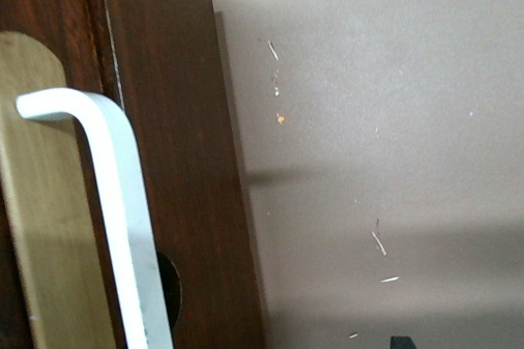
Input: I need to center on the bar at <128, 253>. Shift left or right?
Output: left
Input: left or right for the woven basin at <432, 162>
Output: not found
